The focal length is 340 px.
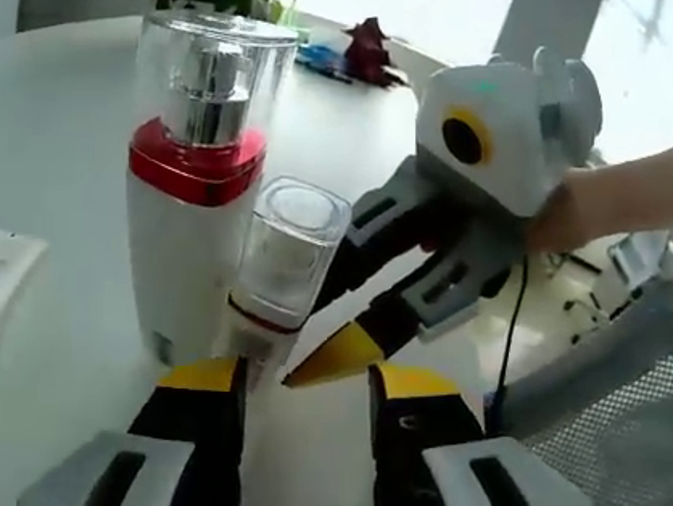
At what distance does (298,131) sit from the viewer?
46.2 cm

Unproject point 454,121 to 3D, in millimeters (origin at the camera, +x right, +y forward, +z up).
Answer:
(52, 133, 55)

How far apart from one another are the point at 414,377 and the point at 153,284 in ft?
0.314

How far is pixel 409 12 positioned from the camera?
179.2 cm

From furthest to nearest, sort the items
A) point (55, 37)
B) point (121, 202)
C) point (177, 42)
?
point (55, 37), point (121, 202), point (177, 42)

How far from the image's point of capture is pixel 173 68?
0.234 ft

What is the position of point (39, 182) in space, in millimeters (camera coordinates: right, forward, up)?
(-255, 207, 52)

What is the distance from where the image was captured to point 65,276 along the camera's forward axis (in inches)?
6.60

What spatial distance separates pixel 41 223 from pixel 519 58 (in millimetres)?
2487

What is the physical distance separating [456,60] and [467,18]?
31.5 cm

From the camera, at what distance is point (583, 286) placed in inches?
93.22

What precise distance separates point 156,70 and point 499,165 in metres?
0.131

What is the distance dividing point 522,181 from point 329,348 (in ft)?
0.363

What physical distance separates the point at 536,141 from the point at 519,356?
1.725 m

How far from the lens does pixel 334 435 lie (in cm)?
16.9

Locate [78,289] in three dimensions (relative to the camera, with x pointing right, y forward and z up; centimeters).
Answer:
(-15.8, 16.7, -2.8)

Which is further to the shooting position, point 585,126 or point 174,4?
point 174,4

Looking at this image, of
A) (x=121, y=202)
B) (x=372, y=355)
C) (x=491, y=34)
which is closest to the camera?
(x=372, y=355)

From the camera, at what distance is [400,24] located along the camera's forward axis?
185.8 cm

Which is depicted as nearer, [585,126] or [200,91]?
[200,91]

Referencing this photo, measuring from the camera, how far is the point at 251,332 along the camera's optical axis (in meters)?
0.117

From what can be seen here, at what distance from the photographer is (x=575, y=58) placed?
1.670 meters

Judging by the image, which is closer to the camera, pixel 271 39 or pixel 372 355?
pixel 271 39
